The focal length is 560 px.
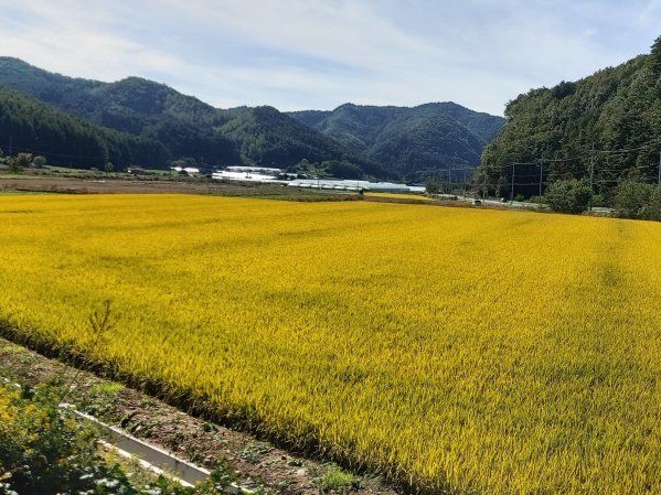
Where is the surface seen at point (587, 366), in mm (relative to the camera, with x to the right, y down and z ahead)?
(3961, 1839, 8184)

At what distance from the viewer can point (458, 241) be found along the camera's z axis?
25375 mm

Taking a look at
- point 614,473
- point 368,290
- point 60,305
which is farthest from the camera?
point 368,290

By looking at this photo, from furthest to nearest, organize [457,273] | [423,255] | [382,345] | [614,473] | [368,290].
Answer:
1. [423,255]
2. [457,273]
3. [368,290]
4. [382,345]
5. [614,473]

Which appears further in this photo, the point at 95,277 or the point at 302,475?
the point at 95,277

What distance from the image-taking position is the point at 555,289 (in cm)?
1443

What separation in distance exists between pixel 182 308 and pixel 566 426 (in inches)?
300

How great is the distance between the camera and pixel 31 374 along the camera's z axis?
8603 millimetres

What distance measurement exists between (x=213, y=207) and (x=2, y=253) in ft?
79.0

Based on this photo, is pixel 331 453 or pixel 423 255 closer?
pixel 331 453

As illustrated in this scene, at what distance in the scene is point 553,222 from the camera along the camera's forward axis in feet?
142

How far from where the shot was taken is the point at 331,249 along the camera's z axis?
21.2 m

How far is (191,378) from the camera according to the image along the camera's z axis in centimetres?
772

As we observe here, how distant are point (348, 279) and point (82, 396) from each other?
324 inches

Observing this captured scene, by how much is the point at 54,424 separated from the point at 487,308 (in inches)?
343

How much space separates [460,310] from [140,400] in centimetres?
651

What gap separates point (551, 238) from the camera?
29136 mm

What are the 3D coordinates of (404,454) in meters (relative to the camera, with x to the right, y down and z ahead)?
(0.76, 2.03, 5.60)

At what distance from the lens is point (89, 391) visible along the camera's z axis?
7.83m

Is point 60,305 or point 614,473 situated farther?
point 60,305

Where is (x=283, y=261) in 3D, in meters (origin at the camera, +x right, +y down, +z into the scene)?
(-1.35, 0.40, 17.81)

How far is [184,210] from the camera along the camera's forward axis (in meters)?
38.4

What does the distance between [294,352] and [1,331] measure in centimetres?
511
